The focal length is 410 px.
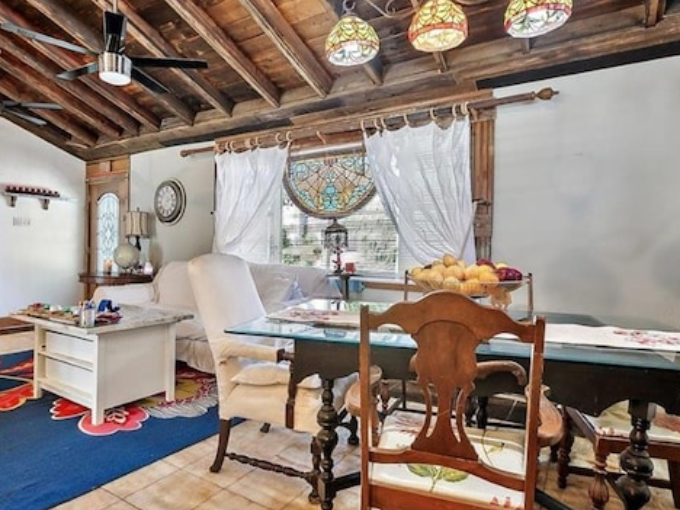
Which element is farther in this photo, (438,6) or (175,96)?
(175,96)

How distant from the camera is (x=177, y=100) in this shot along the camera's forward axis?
180 inches

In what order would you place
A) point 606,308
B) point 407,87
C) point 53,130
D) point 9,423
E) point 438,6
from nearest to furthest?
point 438,6 → point 9,423 → point 606,308 → point 407,87 → point 53,130

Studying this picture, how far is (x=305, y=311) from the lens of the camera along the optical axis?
87.6 inches

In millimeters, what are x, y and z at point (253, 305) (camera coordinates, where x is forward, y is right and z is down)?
(2344, -501, 292)

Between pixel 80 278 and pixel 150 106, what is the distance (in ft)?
8.50

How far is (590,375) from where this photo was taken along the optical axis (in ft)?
4.57

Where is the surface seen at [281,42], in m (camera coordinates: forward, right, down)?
(3.20, -0.47, -1.68)

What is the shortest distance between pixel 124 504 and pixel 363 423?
1.35 metres

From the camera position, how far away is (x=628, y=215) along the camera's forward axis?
2.96m

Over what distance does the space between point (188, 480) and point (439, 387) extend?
1.55m

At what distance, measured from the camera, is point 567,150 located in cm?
314

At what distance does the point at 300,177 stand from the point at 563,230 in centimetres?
251

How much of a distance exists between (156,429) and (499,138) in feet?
10.9

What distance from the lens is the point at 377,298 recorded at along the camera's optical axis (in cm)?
392

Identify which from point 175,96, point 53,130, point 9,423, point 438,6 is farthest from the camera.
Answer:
point 53,130

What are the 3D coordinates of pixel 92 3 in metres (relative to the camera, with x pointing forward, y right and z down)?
(3.45, -2.14, -2.18)

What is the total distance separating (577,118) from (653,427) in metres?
2.31

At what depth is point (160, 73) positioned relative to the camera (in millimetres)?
4267

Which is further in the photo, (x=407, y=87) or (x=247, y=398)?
(x=407, y=87)

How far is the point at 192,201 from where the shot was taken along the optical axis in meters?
5.17

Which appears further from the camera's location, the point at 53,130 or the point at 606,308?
the point at 53,130

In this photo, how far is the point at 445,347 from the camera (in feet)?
3.77
